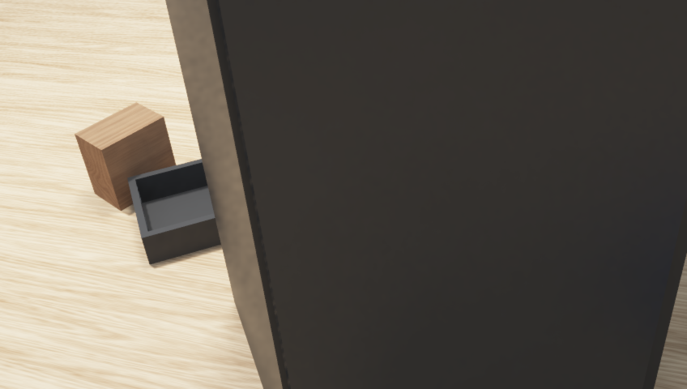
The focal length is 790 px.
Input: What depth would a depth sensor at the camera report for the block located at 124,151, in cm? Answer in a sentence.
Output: Along the camera's viewing axis, the block located at 124,151 is 82.6cm out.
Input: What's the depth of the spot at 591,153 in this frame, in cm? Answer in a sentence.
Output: From where the picture was taken, the spot at 591,153 is about 41.7cm away.
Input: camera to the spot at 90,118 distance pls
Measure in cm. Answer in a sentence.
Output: From the viewpoint of this photo, the spot at 90,118 is 101.5cm away.
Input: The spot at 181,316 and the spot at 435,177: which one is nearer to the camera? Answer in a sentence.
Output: Of the two, the spot at 181,316 and the spot at 435,177, the one nearest the camera is the spot at 435,177.
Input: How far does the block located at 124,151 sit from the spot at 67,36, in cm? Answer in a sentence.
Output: The estimated distance from the block located at 124,151 to the spot at 67,36 is 48.7cm.
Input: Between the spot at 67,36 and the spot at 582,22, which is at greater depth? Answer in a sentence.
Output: Checking the spot at 67,36 against the spot at 582,22, the farther from the camera turns out to be the spot at 67,36.
